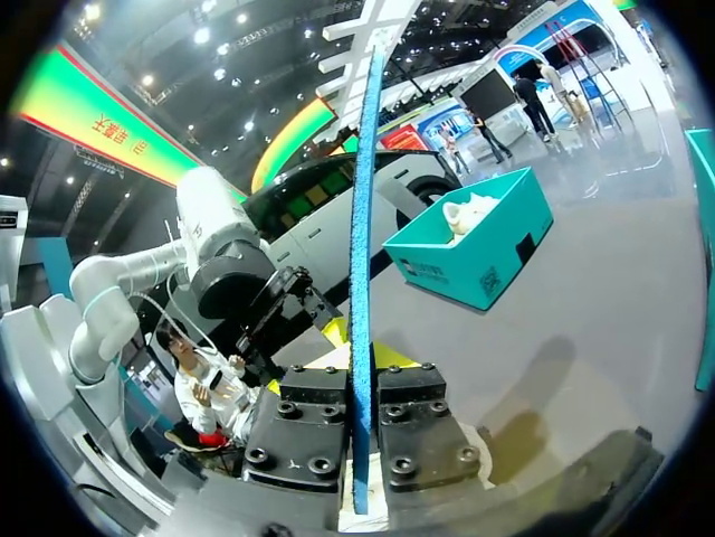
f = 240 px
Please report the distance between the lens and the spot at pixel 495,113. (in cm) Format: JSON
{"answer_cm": 475.8}
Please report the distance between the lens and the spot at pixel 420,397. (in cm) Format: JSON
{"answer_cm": 7.2}
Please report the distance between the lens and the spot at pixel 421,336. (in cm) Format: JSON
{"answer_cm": 44.6}
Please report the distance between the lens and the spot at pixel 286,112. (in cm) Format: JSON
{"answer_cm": 546.7}
